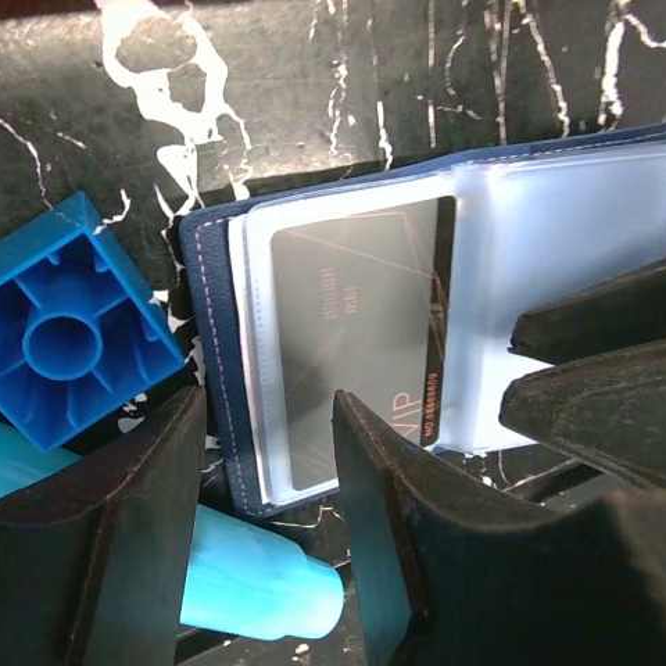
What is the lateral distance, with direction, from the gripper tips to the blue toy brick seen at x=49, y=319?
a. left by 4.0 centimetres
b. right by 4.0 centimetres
a. left by 4.0 centimetres
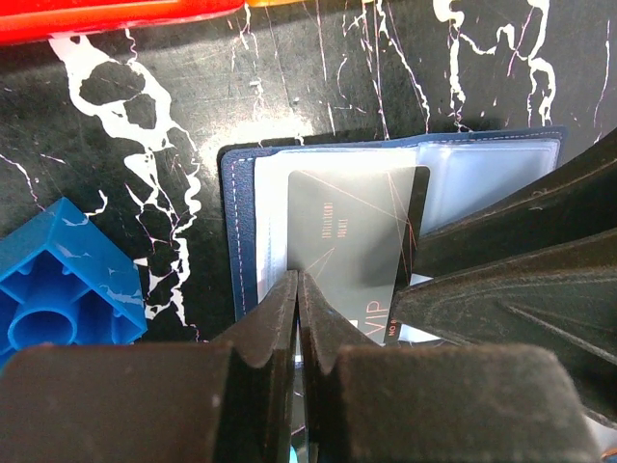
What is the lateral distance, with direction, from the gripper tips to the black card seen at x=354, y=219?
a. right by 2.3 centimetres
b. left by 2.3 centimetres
a. right by 2.3 centimetres
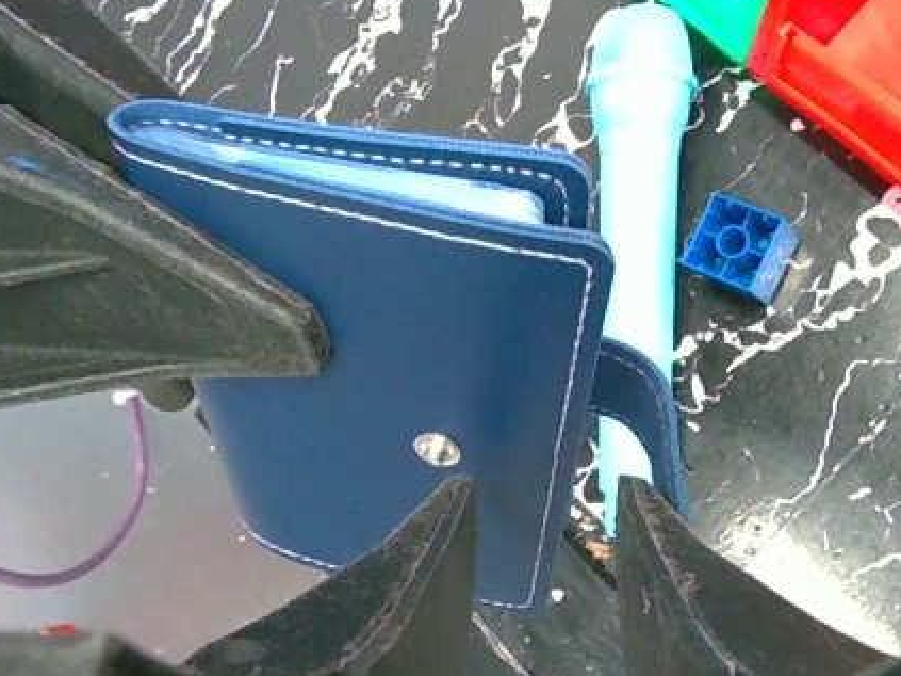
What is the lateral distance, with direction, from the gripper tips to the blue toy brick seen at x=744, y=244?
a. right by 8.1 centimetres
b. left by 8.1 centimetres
a. right by 8.1 centimetres
